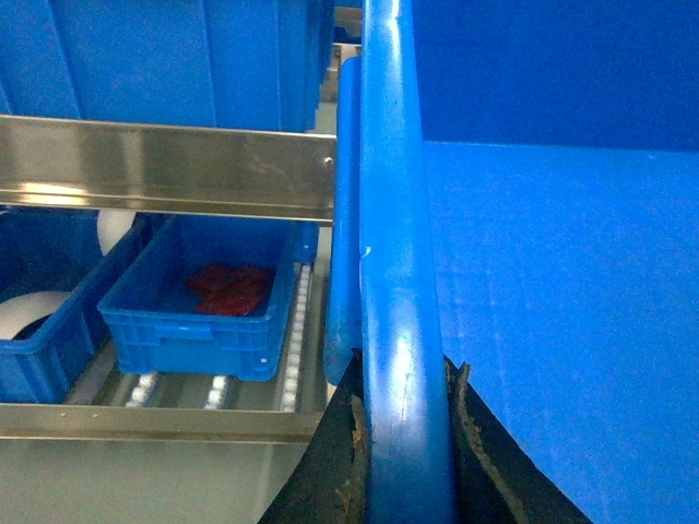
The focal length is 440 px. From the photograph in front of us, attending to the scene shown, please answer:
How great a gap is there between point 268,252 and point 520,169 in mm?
896

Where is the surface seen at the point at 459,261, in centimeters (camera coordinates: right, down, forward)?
(6.1, -0.7, 27.1)

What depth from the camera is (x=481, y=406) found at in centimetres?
7.8

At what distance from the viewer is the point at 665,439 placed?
0.754 feet

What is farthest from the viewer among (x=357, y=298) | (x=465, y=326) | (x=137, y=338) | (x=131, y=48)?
(x=137, y=338)

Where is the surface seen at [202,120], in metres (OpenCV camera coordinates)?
(-0.159, -0.154, 0.446)

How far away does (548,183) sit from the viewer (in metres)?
0.306

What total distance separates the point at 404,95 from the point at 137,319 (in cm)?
78.9

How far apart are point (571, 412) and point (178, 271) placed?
1031 millimetres

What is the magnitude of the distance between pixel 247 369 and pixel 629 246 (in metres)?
0.724

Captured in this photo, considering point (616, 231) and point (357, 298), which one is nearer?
point (357, 298)

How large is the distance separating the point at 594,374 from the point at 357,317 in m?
0.202

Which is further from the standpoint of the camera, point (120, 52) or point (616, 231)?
point (120, 52)

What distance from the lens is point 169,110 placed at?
0.439 metres

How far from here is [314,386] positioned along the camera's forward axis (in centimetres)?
91.7

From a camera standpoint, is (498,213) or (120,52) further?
(120,52)

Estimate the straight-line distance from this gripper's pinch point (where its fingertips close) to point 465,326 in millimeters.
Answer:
158

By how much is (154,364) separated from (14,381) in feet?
0.730

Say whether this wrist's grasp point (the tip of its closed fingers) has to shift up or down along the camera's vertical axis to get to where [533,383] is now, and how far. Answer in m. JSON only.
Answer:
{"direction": "down", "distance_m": 0.037}

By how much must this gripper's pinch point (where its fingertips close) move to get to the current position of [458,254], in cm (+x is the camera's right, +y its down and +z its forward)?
(5.2, -3.3, 17.3)

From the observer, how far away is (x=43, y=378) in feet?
2.515

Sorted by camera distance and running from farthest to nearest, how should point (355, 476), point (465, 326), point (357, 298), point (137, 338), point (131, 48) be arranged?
point (137, 338) → point (131, 48) → point (465, 326) → point (357, 298) → point (355, 476)

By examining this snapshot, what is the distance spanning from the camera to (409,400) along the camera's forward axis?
0.254ft

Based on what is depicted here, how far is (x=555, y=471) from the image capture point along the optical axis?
20.5 centimetres

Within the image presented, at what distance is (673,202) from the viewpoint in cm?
30.7

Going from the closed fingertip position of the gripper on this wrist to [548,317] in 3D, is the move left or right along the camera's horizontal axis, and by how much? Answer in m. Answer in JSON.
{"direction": "right", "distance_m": 0.101}

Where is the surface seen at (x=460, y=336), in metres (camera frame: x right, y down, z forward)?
(0.056, 0.036, 0.247)
